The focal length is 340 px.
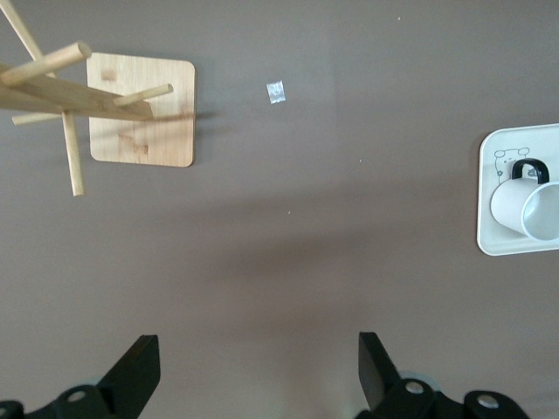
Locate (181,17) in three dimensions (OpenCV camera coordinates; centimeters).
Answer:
(-15.1, -29.2, 50.2)

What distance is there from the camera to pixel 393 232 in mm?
587

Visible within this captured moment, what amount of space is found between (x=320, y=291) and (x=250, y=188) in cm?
22.1

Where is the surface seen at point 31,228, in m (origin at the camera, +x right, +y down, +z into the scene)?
(-0.423, 0.025, 0.564)

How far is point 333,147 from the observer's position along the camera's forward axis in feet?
1.808

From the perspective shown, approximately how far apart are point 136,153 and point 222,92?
0.545 ft

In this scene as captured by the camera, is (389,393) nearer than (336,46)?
Yes

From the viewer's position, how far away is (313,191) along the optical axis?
566 mm

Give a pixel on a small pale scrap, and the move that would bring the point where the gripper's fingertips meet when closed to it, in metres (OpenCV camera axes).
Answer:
[277,92], offset (0.002, -0.252, 0.365)

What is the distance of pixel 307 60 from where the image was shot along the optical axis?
0.520m

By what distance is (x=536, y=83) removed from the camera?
1.769ft

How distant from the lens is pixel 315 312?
61.5cm

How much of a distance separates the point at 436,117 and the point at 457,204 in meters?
0.154

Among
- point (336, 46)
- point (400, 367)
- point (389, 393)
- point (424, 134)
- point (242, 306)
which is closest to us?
point (389, 393)

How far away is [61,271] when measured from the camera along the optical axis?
58.2 cm

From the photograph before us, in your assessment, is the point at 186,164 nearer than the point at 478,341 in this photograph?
Yes

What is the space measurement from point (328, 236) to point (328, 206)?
54 millimetres

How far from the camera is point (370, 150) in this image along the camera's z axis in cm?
55.4
